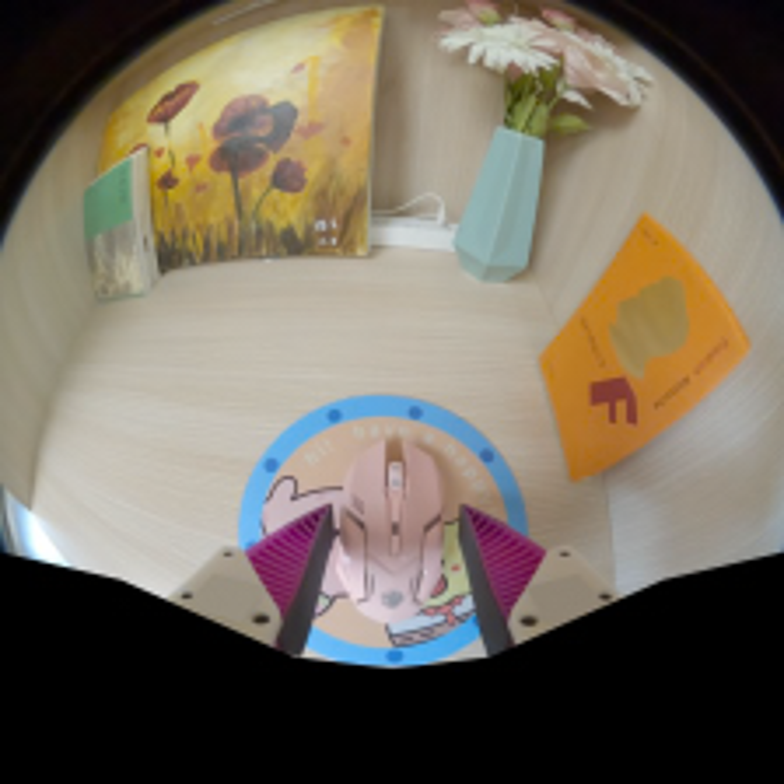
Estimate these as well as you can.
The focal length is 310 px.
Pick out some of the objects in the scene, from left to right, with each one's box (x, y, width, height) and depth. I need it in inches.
- round blue mouse pad: [238, 396, 290, 272]; 8.6 in
- pink computer mouse: [336, 441, 108, 182]; 6.9 in
- white power strip: [371, 217, 87, 35]; 14.8 in
- light blue vase: [455, 126, 91, 158]; 11.2 in

